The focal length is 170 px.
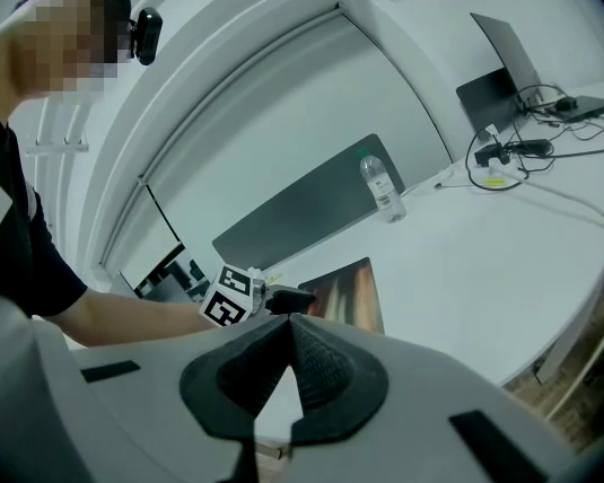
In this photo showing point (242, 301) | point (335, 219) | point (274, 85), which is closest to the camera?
point (242, 301)

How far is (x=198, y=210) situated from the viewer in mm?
989

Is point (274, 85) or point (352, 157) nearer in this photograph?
point (352, 157)

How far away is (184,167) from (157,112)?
0.382 metres

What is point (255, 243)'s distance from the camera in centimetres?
70.4

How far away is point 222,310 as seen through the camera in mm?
225

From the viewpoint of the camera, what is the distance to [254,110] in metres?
0.747

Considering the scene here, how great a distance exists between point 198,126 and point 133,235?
3.943ft

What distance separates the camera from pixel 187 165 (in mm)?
894

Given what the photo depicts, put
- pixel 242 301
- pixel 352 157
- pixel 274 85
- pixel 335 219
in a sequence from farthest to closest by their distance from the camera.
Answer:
pixel 274 85 → pixel 335 219 → pixel 352 157 → pixel 242 301

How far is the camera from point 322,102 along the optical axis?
2.298 feet

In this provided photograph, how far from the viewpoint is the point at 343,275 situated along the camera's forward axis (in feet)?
1.277

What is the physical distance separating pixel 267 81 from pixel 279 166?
0.489 metres

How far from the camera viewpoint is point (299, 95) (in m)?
0.700

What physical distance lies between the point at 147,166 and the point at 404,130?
5.544ft

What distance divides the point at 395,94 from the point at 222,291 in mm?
1087

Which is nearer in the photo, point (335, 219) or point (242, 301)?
point (242, 301)

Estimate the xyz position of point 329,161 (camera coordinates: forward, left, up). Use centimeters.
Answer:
(55.9, -9.8, 27.8)

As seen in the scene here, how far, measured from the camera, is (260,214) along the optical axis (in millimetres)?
658

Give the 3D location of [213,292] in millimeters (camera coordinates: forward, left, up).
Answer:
(220, 123, -74)

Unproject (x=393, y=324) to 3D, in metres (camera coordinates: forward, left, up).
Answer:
(0.210, -0.126, -0.114)

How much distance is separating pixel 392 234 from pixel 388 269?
0.459 feet

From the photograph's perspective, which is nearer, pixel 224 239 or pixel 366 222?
pixel 366 222
